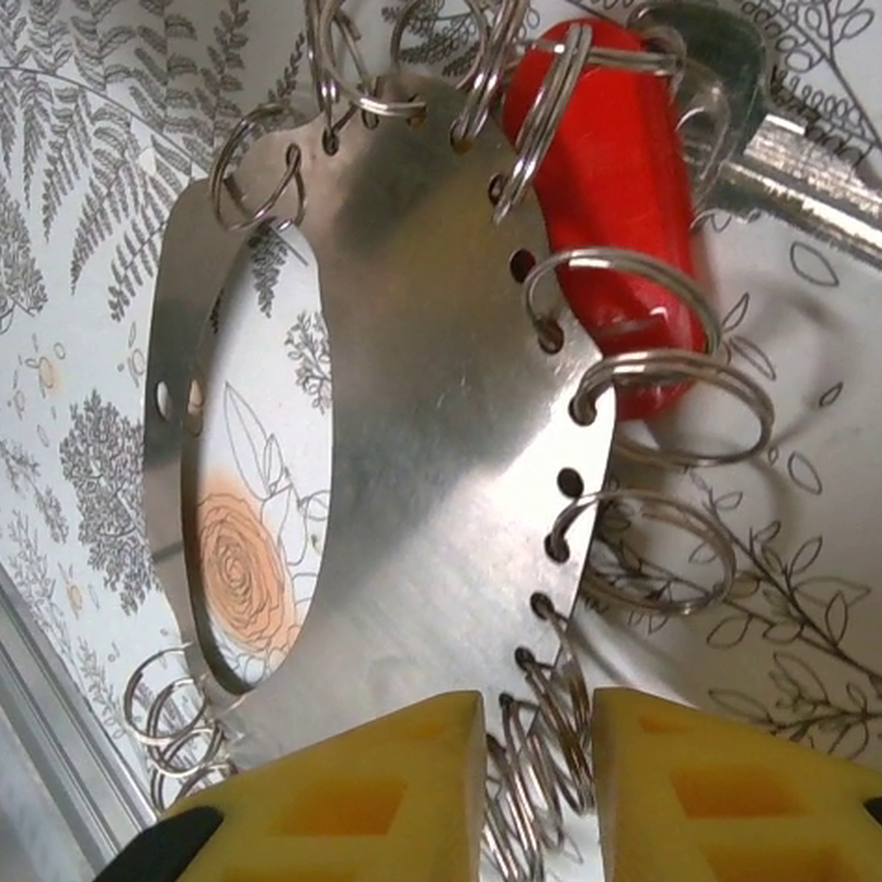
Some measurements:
After rotating the image 180 degrees, is the red key at pixel (613, 185) on the right or left of the silver key at pixel (767, 168)?
right
Tap the silver key at pixel (767, 168) on its side nearest the red key at pixel (613, 185). Does it scoot right or left as the camera sees it?
right
